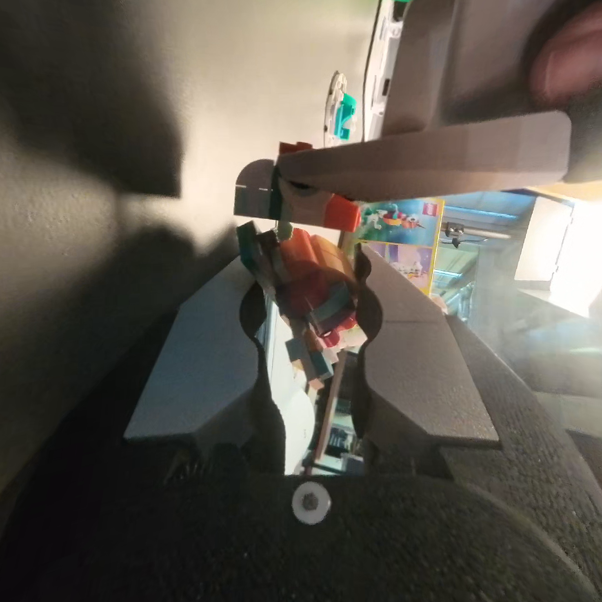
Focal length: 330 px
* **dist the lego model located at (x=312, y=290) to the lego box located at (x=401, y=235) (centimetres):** 42.6
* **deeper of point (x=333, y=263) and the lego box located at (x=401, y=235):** lego box located at (x=401, y=235)
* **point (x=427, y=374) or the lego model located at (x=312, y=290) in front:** point (x=427, y=374)
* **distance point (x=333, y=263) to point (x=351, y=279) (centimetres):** 0.9
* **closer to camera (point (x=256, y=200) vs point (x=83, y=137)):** point (x=83, y=137)
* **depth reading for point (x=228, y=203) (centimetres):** 11.9
